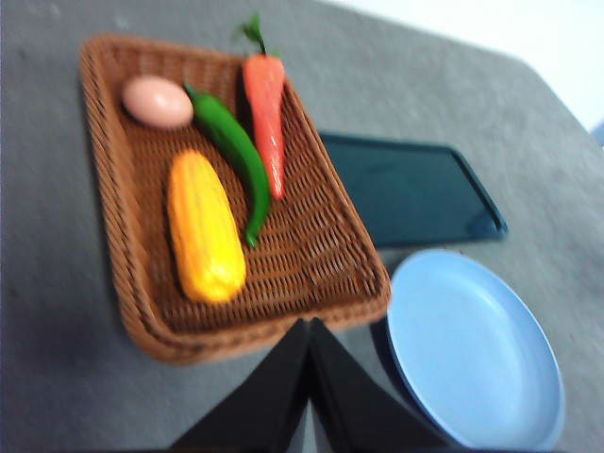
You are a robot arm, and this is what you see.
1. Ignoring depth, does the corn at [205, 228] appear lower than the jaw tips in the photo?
No.
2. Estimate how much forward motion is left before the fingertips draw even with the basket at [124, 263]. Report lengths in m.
I'd say 0.136 m.
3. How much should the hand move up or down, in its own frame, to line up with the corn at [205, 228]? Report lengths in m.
Go 0.038 m down.
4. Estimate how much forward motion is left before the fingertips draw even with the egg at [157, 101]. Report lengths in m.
I'd say 0.300 m.
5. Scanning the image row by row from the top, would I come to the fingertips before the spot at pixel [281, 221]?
No.
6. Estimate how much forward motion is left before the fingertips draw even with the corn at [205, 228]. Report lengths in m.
I'd say 0.184 m.
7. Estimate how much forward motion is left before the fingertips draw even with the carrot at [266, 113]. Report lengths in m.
I'd say 0.332 m.
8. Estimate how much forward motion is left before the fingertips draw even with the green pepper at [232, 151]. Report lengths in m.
I'd say 0.306 m.
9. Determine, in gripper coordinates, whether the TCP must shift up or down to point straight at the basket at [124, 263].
Shift down.
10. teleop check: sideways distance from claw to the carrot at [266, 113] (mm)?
About 43 mm to the left, I think.
